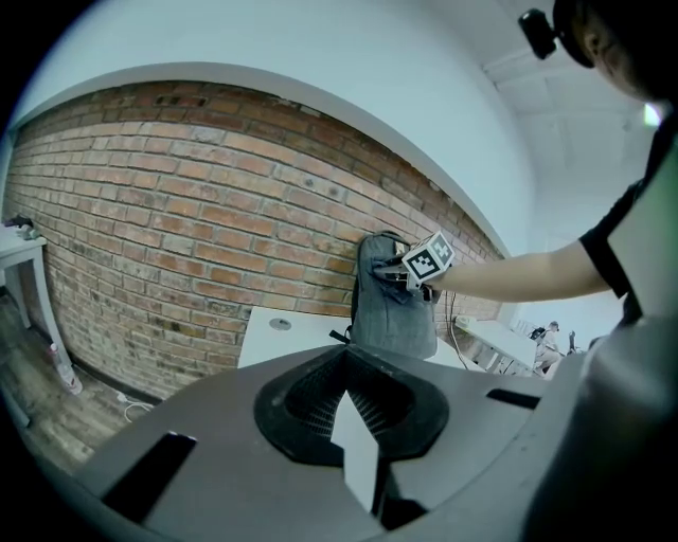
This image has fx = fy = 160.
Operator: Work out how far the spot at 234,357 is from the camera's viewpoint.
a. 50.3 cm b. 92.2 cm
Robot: a. 50.3 cm
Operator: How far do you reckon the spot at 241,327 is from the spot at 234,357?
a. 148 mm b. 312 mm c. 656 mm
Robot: a. 148 mm
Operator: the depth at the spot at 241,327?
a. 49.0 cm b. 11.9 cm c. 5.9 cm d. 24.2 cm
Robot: a. 49.0 cm
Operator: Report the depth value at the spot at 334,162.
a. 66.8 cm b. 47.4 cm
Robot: b. 47.4 cm
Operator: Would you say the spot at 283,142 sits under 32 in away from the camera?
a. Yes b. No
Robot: a. Yes
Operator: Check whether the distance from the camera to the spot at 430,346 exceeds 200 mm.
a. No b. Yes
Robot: b. Yes
